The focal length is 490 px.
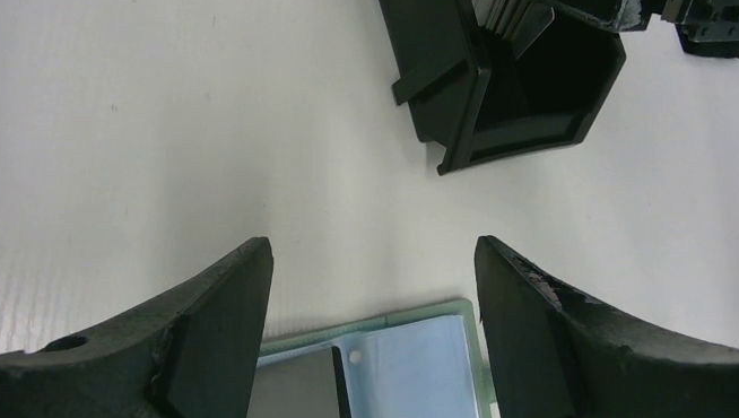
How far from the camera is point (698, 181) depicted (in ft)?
1.404

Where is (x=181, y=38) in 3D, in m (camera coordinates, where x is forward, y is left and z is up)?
(0.248, 0.097, 0.087)

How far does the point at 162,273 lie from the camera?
0.744ft

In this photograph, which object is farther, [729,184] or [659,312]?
[729,184]

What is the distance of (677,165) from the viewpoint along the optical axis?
0.418 m

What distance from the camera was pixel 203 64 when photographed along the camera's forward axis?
0.251m

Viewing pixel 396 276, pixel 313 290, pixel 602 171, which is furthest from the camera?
pixel 602 171

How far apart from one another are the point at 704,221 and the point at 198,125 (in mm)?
424

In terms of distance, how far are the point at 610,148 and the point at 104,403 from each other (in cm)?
39.8

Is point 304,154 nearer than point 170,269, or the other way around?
point 170,269

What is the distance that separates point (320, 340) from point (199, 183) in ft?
0.323

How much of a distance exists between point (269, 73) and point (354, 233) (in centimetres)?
9.9

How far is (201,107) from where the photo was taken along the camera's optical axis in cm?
24.7

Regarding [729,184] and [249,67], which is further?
[729,184]

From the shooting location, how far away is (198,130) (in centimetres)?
24.4

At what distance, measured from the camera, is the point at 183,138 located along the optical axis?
0.240 meters

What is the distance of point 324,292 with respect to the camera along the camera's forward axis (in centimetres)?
25.9

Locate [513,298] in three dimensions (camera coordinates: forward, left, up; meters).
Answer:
(0.108, -0.032, -0.020)

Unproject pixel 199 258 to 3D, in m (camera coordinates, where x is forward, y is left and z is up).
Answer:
(0.235, 0.081, -0.023)

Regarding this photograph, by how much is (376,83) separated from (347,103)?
0.026m

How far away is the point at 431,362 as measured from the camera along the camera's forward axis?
0.270 m

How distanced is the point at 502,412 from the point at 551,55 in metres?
0.253

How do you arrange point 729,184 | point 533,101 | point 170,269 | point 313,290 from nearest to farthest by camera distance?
point 170,269 < point 313,290 < point 533,101 < point 729,184
